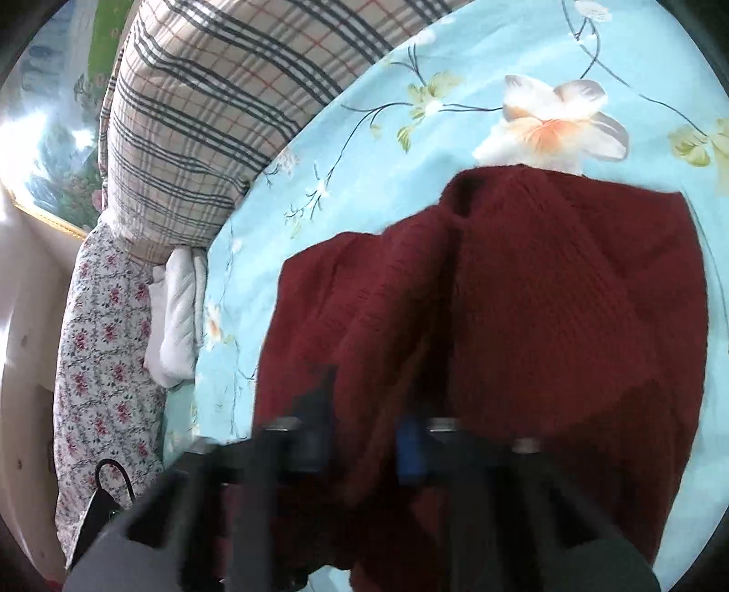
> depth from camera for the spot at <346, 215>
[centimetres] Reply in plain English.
Relative to the camera, the spot at <346, 215> sits at a depth of 25.2 centimetres.
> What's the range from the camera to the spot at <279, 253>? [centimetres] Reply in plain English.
The camera is separated from the spot at <279, 253> by 33.2 centimetres.
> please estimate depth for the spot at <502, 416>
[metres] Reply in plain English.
The spot at <502, 416> appears at a camera distance of 0.097 metres.
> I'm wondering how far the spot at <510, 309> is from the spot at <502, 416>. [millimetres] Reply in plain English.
Taking depth into account, the spot at <502, 416> and the spot at <510, 309> are 45 millimetres apart.
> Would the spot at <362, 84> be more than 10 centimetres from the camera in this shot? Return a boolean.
True
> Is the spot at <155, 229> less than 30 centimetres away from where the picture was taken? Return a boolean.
False
